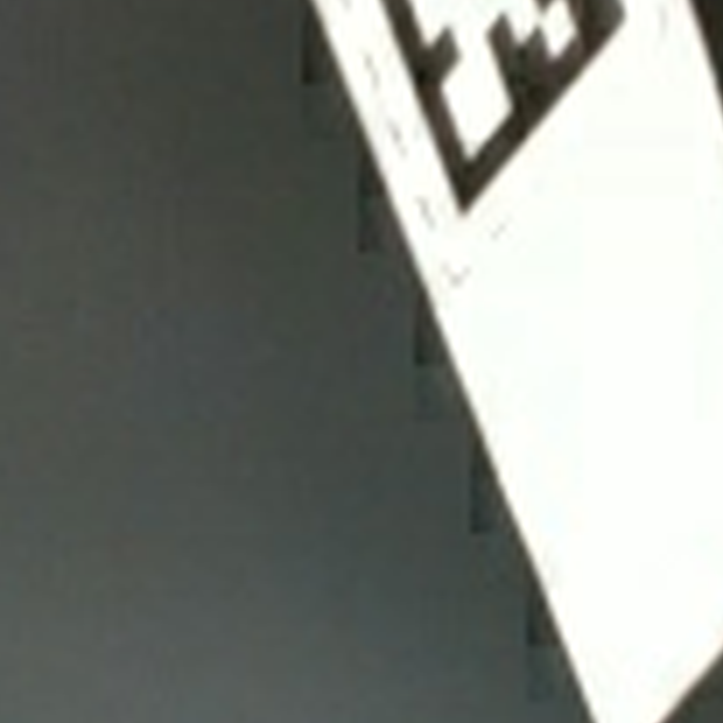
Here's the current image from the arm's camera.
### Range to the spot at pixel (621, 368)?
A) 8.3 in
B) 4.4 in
B

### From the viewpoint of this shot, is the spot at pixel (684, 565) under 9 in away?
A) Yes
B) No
A

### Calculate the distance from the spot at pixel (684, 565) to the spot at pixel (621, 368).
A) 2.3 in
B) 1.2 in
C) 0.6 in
C

